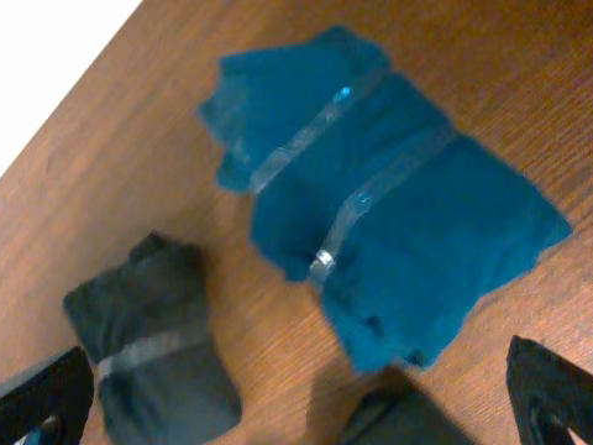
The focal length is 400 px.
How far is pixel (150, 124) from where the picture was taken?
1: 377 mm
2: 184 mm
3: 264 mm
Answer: 1
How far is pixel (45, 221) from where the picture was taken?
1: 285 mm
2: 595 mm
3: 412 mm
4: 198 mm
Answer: 3
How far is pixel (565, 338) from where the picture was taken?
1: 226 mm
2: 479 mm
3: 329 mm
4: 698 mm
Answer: 1
